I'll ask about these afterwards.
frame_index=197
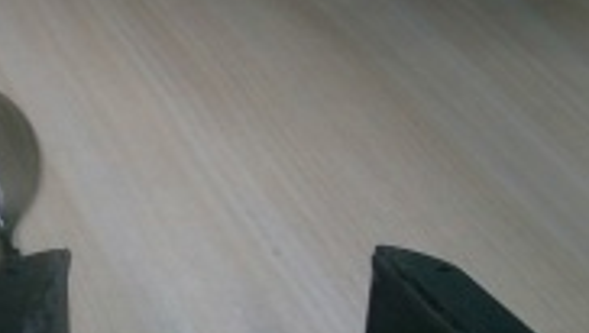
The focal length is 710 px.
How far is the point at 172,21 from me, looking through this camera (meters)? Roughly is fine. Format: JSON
{"result_m": 0.19}
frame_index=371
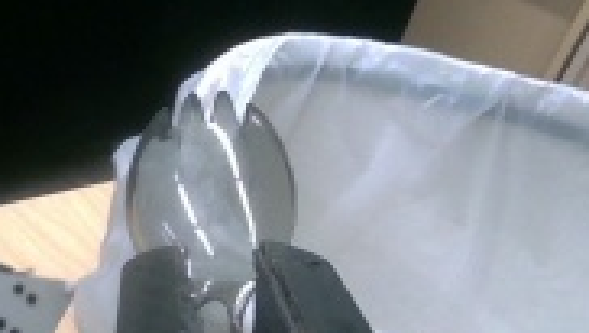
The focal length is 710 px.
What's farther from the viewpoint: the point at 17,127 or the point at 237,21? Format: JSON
{"result": "point at 237,21"}
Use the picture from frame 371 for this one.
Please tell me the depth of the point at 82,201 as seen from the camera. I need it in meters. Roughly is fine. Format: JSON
{"result_m": 0.55}
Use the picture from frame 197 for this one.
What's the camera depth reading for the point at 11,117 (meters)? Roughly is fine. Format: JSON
{"result_m": 0.16}
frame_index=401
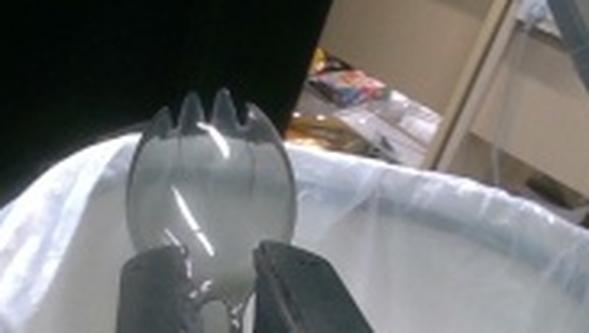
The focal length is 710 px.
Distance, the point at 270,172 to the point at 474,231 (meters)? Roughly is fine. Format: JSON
{"result_m": 0.17}
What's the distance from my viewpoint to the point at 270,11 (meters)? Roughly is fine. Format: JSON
{"result_m": 1.61}
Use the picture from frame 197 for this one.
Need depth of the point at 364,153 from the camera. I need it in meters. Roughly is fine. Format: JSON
{"result_m": 0.16}
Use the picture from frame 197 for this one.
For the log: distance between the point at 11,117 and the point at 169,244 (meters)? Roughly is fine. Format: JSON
{"result_m": 0.05}
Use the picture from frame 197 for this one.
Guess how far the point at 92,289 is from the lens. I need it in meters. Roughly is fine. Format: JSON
{"result_m": 0.13}
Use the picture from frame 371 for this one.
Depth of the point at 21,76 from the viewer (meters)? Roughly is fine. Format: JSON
{"result_m": 1.28}
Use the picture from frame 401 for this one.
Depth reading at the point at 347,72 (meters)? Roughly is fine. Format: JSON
{"result_m": 2.55}
